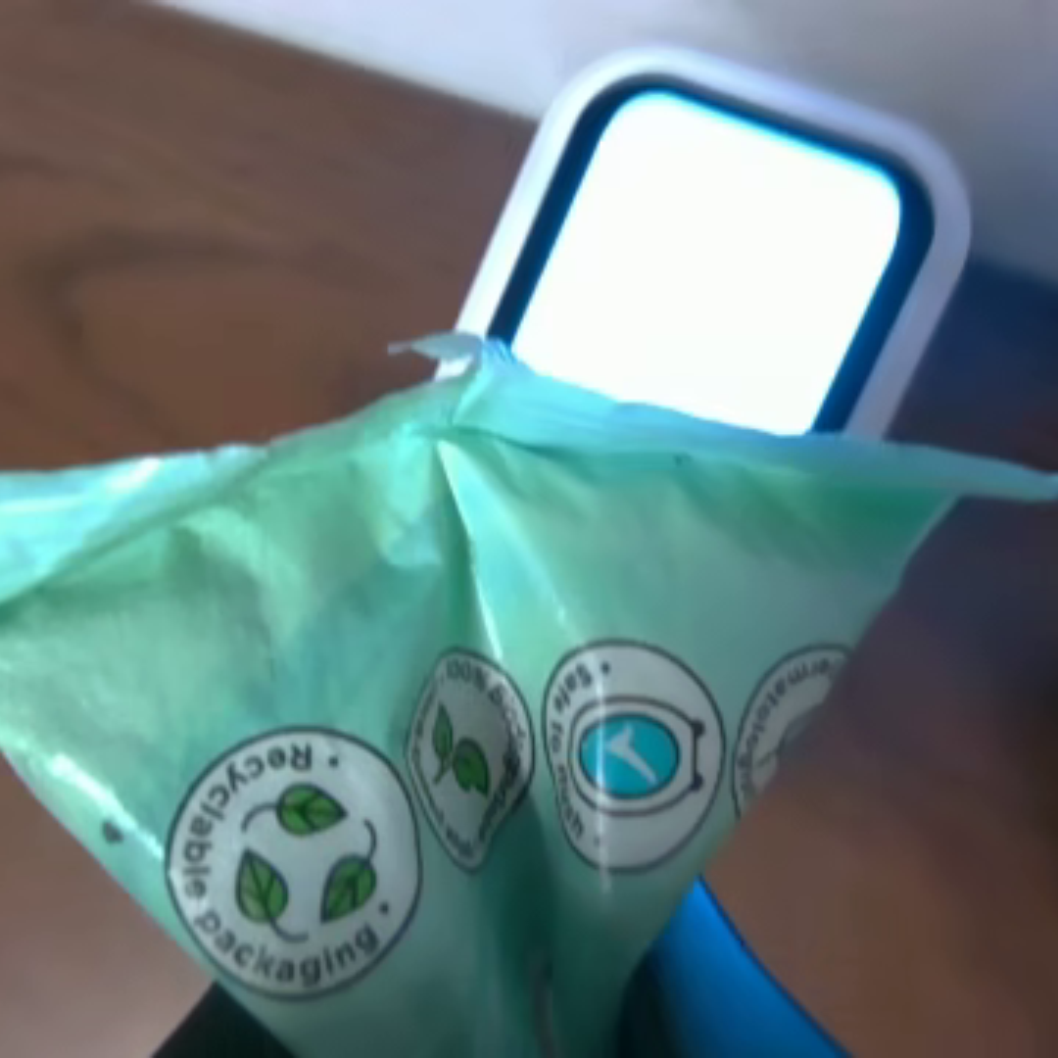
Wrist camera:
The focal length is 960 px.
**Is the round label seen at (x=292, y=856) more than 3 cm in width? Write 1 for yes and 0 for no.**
0

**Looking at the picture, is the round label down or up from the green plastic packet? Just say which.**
down

